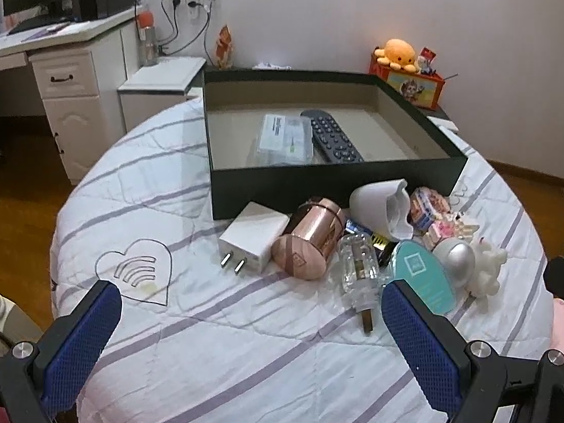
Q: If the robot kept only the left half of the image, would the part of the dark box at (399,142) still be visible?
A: no
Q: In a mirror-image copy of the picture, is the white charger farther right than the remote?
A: yes
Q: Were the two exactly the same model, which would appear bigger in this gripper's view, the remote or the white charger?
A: the white charger
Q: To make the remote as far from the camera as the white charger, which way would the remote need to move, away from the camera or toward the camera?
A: toward the camera
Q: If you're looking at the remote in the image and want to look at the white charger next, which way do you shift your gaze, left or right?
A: left
